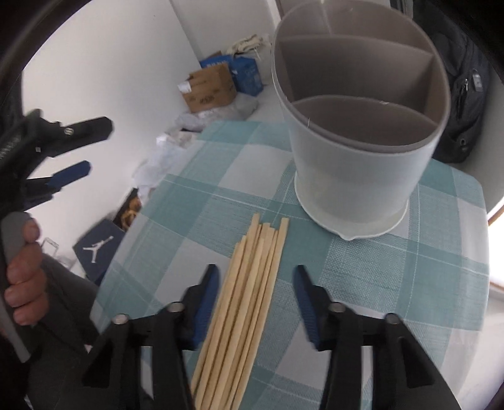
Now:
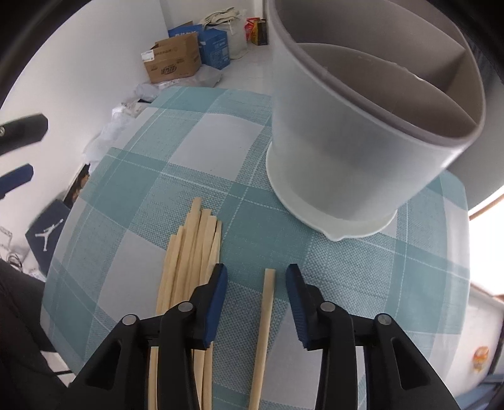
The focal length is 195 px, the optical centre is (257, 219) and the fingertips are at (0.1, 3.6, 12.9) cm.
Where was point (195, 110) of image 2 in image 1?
[237, 142]
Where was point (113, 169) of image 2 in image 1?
[170, 192]
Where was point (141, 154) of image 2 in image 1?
[195, 179]
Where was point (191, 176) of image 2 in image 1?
[237, 197]
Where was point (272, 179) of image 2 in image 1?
[299, 195]
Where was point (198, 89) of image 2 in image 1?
[237, 123]
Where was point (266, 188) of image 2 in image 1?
[296, 203]
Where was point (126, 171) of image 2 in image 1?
[182, 193]
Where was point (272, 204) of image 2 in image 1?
[300, 215]
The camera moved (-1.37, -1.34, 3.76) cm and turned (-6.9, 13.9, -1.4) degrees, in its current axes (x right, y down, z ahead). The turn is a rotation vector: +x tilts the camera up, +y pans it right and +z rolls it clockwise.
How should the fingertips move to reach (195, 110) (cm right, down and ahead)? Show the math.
Match in image 1: (237, 142)
Lens distortion: too large to triangulate
Depth by eye: about 18.2 cm
Right of the camera: about -6.8 cm
Down from the camera: about -11.9 cm
From the fingertips = (right, down, depth) - fingertips = (-6.8, -11.9, 18.2) - (0.1, 3.6, 12.9) = (-6.9, -15.5, 5.3) cm
Between the fingers? no
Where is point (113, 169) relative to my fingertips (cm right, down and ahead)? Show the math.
Match in image 1: (170, 192)
Lens distortion: too large to triangulate
Depth by eye: about 15.3 cm
Right of the camera: about -14.7 cm
Down from the camera: about -5.0 cm
From the fingertips = (right, down, depth) - fingertips = (-14.7, -5.0, 15.3) - (0.1, 3.6, 12.9) = (-14.8, -8.6, 2.4) cm
Between the fingers? no
